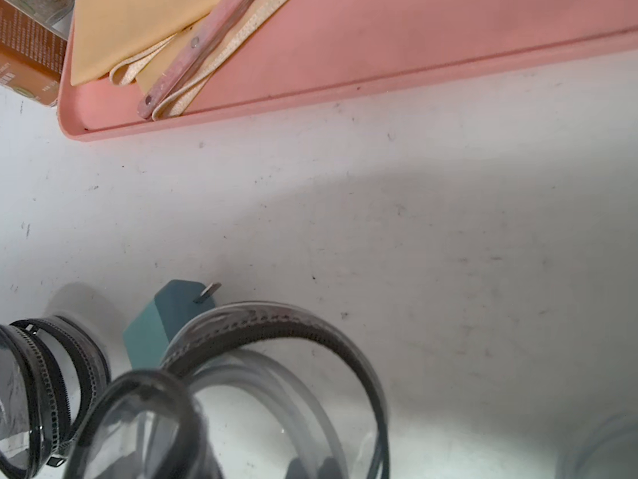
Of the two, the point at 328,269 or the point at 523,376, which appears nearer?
the point at 523,376

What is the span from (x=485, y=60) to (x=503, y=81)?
11mm

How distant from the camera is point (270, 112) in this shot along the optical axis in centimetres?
21.4

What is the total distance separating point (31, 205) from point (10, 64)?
0.101m

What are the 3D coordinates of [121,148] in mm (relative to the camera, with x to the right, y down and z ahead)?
(-140, -59, 272)

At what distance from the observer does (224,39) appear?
231 mm

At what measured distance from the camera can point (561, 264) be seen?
0.460ft

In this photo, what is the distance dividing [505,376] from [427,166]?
0.084 meters

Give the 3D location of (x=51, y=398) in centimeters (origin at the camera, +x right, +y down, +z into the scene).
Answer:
(-14.8, 8.2, 20.7)

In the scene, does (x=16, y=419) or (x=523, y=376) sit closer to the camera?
(x=523, y=376)

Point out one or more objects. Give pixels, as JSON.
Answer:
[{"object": "case", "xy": [277, 347]}]

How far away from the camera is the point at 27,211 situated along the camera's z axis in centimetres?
31.7

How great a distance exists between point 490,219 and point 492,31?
7.3 centimetres

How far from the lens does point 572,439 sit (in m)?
0.129

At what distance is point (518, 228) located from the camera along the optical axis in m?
0.149

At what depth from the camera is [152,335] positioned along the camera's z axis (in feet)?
0.624

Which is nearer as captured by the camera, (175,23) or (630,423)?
(630,423)

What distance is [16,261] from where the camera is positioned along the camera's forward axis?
1.026 ft
